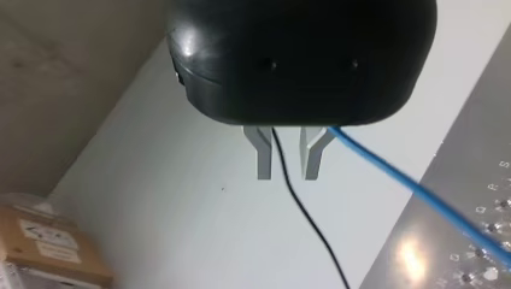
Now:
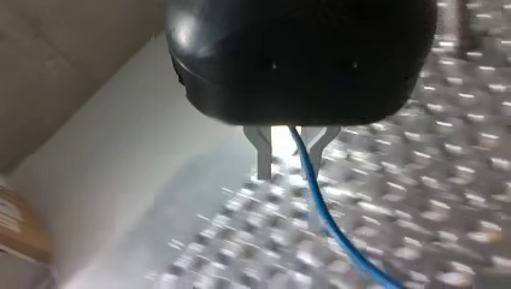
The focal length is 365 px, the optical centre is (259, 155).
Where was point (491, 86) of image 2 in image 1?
out of view
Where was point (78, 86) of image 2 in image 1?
[98, 98]
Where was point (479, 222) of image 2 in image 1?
out of view
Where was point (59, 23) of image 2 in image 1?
[70, 39]
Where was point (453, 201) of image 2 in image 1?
out of view
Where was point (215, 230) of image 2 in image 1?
out of view
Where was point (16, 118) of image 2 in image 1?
[45, 140]
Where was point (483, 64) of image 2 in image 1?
out of view
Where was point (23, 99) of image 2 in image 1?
[48, 120]
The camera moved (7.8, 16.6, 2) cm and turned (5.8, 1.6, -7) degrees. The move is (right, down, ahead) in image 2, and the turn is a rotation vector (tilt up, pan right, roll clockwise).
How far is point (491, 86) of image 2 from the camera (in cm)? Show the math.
In image 1: out of view, so can't triangulate
Depth by eye ~ 17.9 cm
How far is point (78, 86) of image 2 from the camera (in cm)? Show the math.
In image 1: (98, 98)
Lens distortion: small
With the camera's turn undone = (98, 98) rotated by (-5.8, -1.6, 7) degrees = (94, 115)
Disparity in y = 115 - 86 = 29 px
Pixels from centre = 115 - 155 = -40 px
Depth = (focal length * move down - pixels from centre * move ahead) / disparity = (365 * 16.6 - (-40) * 2) / 29 = (6059 - (-80)) / 29 = 6139 / 29 = 211.7 cm
